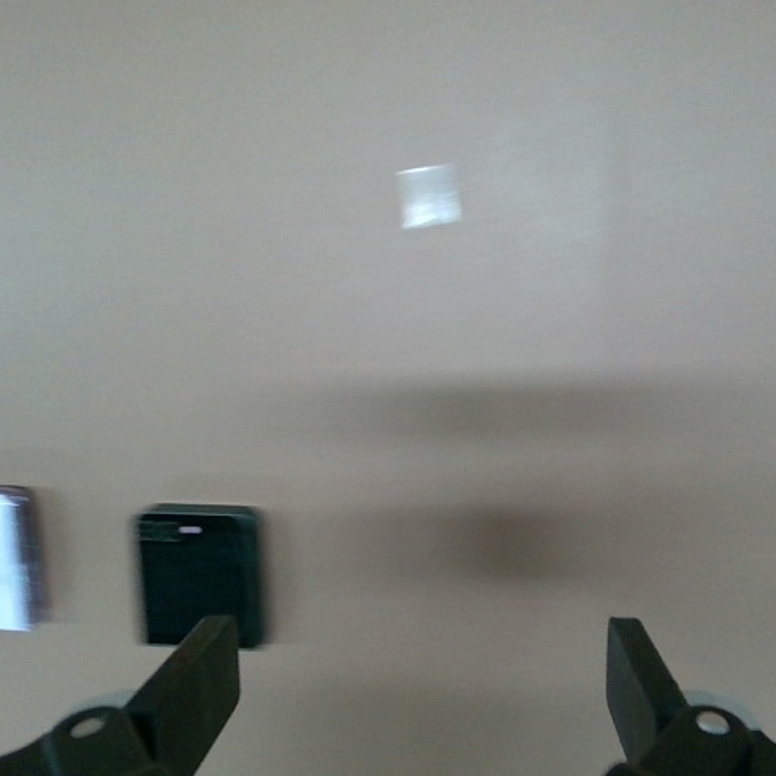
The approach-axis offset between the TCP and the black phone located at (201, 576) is 7.5 inches.
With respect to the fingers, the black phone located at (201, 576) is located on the left.
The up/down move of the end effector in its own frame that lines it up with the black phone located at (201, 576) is 2.4 inches down.
